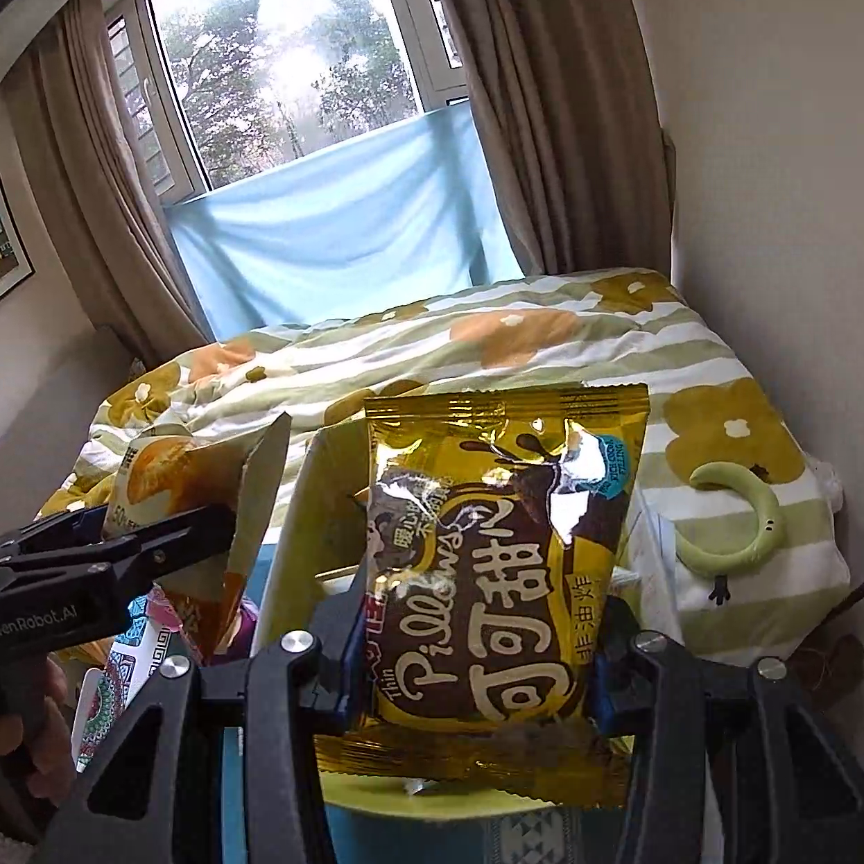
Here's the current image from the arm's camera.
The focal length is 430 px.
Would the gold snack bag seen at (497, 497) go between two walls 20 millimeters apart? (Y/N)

N

